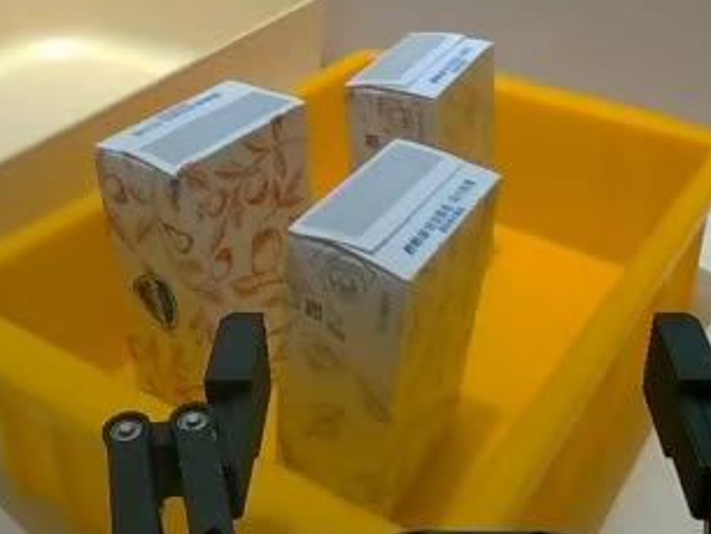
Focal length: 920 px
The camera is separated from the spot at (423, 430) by 275 millimeters.
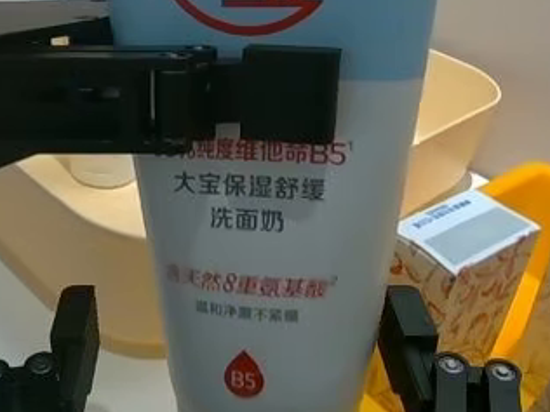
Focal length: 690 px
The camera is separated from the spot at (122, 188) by 456 millimeters.
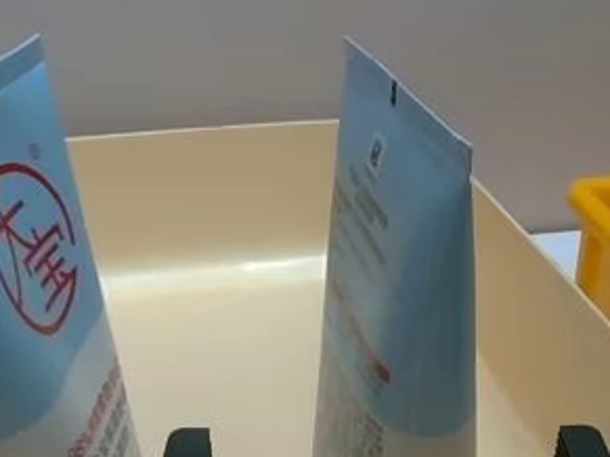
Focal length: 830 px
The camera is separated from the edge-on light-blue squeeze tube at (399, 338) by 164 millimeters.
